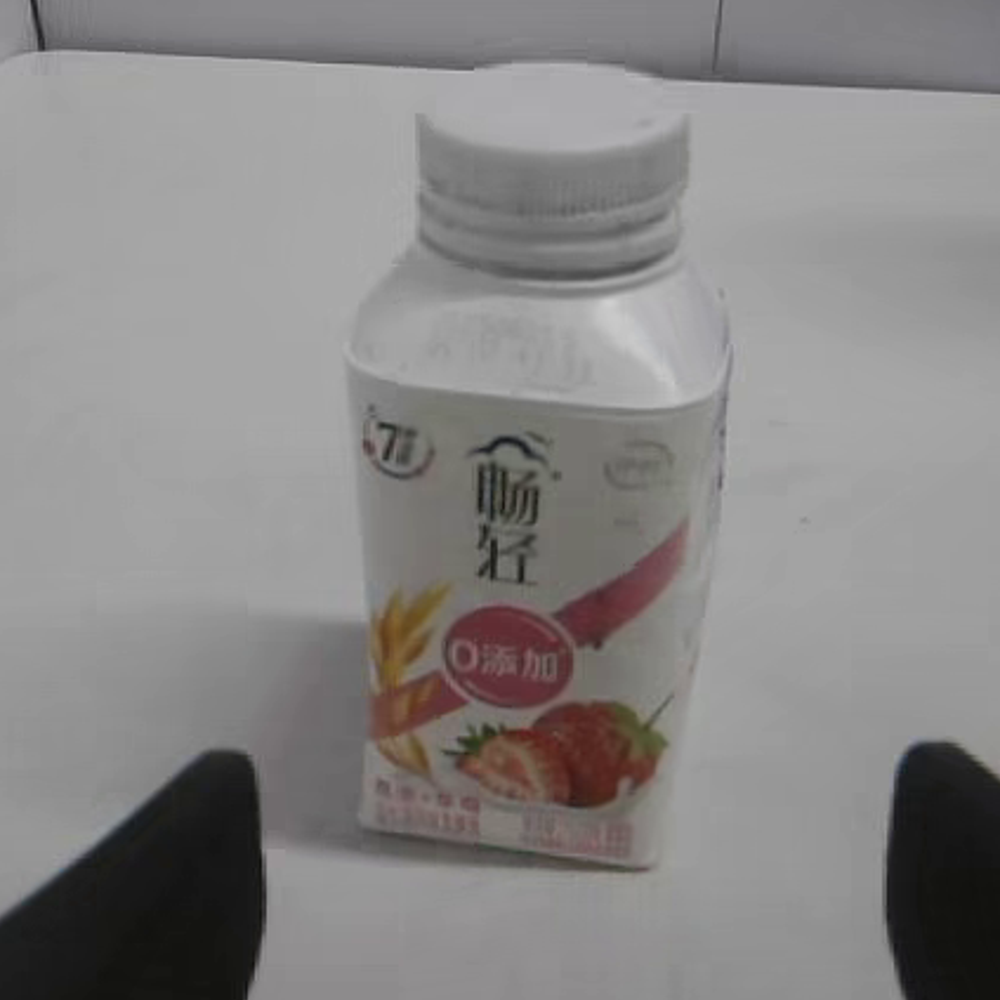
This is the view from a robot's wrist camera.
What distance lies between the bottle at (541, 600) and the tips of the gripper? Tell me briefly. 5.4 cm.
